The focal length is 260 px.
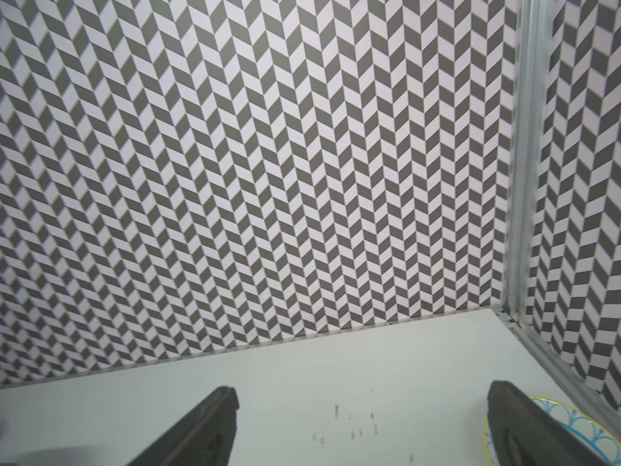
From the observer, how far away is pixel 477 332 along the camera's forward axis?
42.0cm

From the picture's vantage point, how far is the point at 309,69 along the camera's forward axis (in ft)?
1.321

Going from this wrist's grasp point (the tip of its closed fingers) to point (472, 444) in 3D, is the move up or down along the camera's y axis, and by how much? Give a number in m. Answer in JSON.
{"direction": "down", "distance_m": 0.174}

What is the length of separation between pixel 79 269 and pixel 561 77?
85.3 cm

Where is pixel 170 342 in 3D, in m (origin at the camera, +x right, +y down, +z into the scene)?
(-0.290, 0.216, 0.582)

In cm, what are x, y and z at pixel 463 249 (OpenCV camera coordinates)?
(29.8, 3.0, 47.0)

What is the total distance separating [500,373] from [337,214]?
340 mm

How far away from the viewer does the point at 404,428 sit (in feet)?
1.013

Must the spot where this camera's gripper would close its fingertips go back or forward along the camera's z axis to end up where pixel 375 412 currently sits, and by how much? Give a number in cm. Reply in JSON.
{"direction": "forward", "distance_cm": 24.8}

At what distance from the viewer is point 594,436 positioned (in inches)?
8.00

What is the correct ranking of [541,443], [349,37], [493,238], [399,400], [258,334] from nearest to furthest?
[541,443] < [399,400] < [349,37] < [493,238] < [258,334]

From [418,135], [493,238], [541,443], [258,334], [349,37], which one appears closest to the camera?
[541,443]

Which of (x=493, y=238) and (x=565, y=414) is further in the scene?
(x=493, y=238)

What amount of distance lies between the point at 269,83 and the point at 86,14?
0.248 metres

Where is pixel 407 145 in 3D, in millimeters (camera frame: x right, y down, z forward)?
(166, -138, 425)

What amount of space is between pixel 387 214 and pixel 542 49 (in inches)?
12.34

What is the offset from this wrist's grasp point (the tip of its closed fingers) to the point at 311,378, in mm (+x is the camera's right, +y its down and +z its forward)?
(-14, 170, 334)

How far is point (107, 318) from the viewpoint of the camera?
0.575 meters

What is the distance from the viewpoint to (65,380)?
0.594 m

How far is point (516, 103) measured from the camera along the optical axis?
38.8 centimetres

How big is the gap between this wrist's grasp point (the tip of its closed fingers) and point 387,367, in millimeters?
362

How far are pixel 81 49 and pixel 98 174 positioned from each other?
16.4 cm

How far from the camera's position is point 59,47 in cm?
42.4

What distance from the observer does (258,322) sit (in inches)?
21.85

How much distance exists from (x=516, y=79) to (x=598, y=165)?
0.176 meters

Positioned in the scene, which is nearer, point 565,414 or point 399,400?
point 565,414
